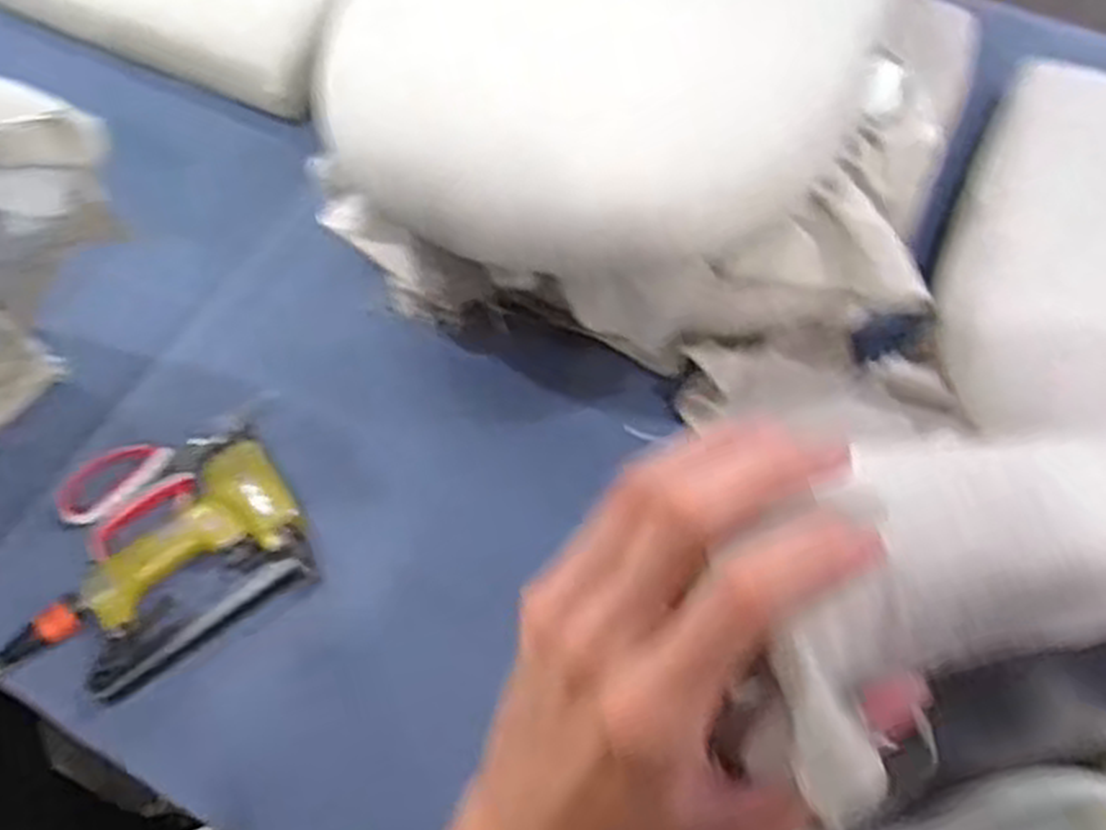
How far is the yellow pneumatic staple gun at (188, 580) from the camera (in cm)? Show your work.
Edge pixels: (62, 608), (280, 467)
Real span ~ 20.2 cm
Span in pixels = sqrt((280 - 62)**2 + (608 - 467)**2) = 260 px
Focal length ~ 1060 px
Depth = focal length * real span / span in pixels = 1060 * 20.2 / 260 = 82.4 cm
